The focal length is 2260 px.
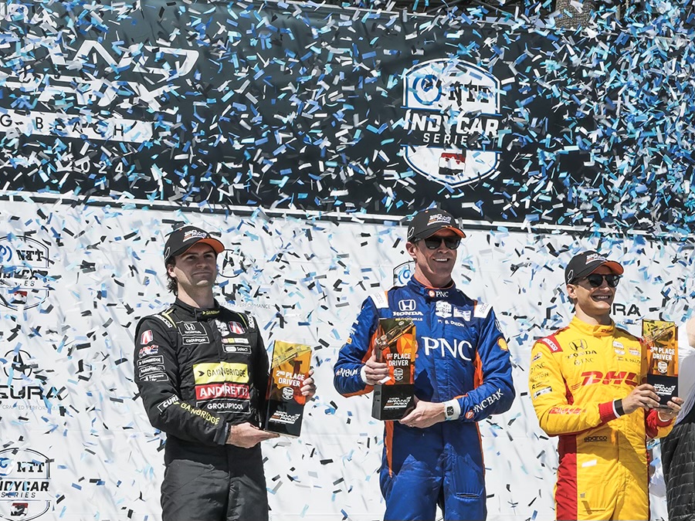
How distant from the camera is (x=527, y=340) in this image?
1074 centimetres

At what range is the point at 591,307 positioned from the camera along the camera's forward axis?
8.30 m

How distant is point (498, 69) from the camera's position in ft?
36.0

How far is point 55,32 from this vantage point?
10.0m

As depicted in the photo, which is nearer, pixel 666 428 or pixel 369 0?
pixel 666 428

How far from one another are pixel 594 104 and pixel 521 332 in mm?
1236

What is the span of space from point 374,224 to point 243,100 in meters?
0.84

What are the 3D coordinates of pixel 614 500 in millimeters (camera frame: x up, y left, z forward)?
(-831, -923, 7823)

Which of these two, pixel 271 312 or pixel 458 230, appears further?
pixel 271 312

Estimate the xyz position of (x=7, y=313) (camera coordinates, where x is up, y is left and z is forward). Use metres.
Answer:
(-0.23, 1.44, 9.61)

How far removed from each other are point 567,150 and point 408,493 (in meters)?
3.64

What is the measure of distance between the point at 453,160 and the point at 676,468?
8.24 feet

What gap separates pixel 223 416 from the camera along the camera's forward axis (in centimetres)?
751

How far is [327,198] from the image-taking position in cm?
1043

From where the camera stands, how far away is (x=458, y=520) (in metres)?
7.75

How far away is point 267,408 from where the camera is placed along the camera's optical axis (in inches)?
297

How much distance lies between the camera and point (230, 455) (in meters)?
7.56

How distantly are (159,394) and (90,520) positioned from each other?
2.39 m

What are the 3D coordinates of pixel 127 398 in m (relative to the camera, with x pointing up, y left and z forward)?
(-0.60, 0.96, 9.82)

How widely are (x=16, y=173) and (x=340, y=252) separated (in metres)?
1.56

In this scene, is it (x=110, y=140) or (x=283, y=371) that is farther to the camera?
(x=110, y=140)
